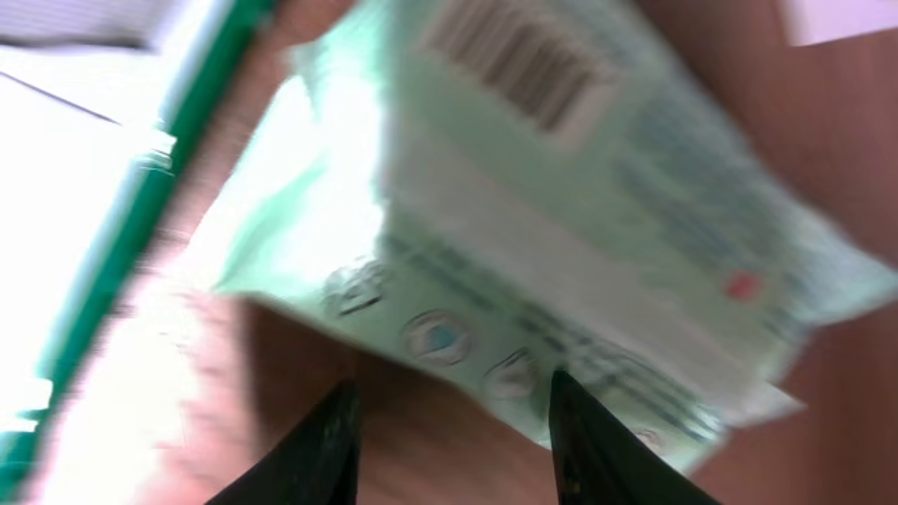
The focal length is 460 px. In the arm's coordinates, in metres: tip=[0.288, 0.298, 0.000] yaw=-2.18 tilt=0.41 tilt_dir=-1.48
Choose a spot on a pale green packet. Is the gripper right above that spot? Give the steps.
Pale green packet: at (578, 176)
Spot straight below the gripper: (429, 394)
Error right in the image: about 0.033 m
Error up in the image: about 0.051 m
Image right, in the arm's axes = (cos(yaw), sin(yaw)) = (cos(-2.18), sin(-2.18)) = (-0.572, -0.820)
Image up, in the arm's axes = (-sin(yaw), cos(yaw)) = (0.820, -0.572)
Move = error right * image right + error up * image up = 0.033 * (-0.572, -0.820) + 0.051 * (0.820, -0.572) = (0.023, -0.056) m
Target = tip + move = (0.288, 0.298) + (0.023, -0.056) = (0.311, 0.242) m
Distance to move = sqrt(0.023^2 + (-0.056)^2) = 0.061 m
Lined up (within 0.02 m)? 0.061 >= 0.02, so no
